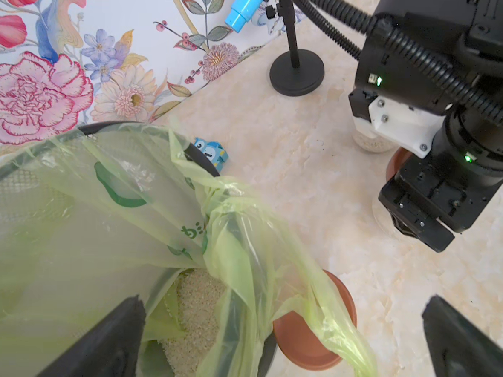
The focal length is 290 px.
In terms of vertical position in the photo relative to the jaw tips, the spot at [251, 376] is further down.
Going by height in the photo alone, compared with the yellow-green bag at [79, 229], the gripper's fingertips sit lower.
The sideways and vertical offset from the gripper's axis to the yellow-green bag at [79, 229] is 7 inches to the left and 4 inches down.
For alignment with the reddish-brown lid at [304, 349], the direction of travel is right.
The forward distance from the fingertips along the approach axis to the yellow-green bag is 6 inches.
